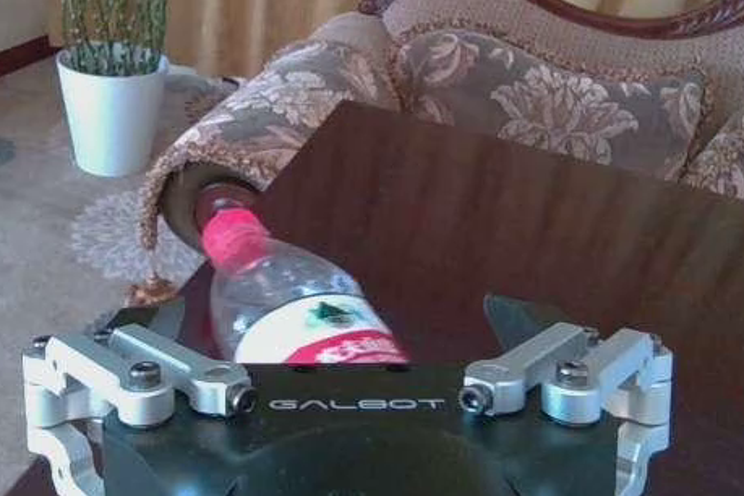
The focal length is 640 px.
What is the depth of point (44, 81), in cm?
253.8
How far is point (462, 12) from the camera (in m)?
1.59
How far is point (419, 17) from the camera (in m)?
1.63
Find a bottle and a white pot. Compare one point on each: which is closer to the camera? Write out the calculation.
Bottle: at (286, 305), depth ~ 27.0 cm
White pot: at (112, 111), depth ~ 188.8 cm
Compare the depths: 27.0 < 188.8
Closer: bottle
